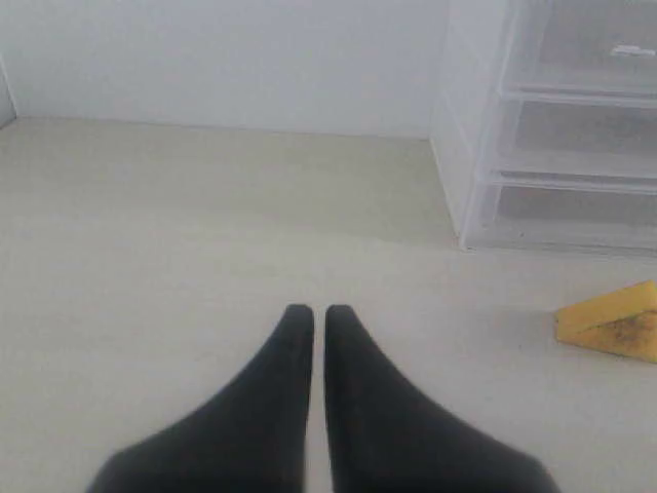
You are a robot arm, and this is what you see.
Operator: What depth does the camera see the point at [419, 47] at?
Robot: 60.4 centimeters.
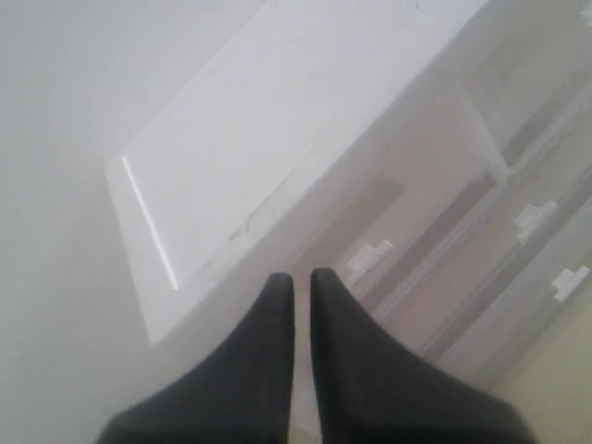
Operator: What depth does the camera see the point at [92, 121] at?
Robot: 33.1 centimeters.
